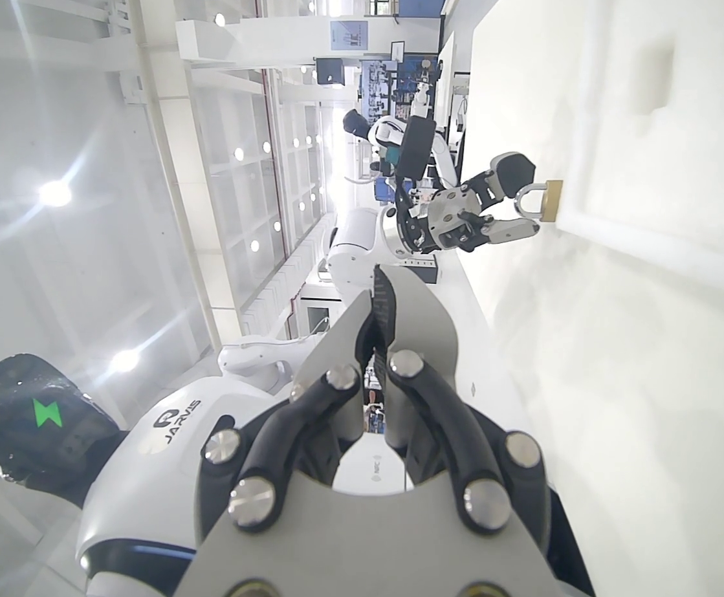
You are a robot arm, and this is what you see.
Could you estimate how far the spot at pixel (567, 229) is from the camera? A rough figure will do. 10 in
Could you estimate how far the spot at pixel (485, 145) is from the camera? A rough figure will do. 26 in
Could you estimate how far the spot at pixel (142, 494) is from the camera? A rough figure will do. 14 in
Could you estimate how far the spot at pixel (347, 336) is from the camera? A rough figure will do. 4 in
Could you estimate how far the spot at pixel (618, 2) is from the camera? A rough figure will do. 7 in
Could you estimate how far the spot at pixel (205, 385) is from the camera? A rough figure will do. 20 in
